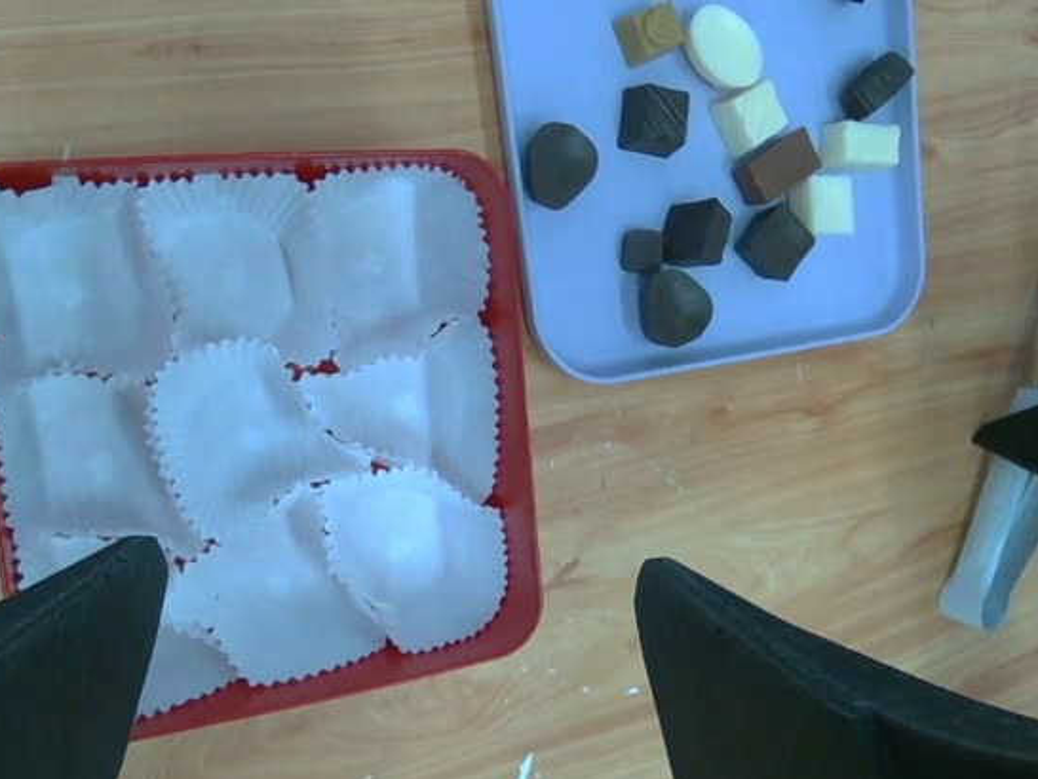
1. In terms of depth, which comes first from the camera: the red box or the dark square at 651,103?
the red box
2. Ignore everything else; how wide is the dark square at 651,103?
2.8 cm
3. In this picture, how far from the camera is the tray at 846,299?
40.7 cm
